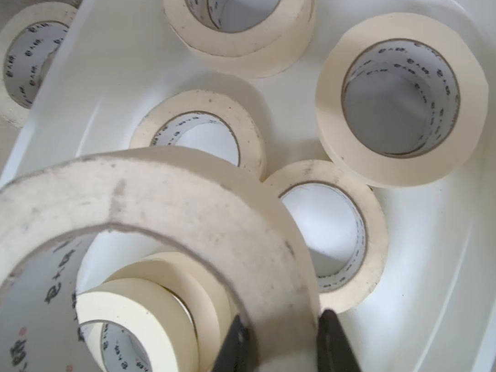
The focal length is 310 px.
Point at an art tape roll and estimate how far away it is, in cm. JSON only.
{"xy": [402, 90], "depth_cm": 28.6}
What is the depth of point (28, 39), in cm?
29.9
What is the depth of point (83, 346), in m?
0.121
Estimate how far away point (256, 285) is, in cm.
8.2
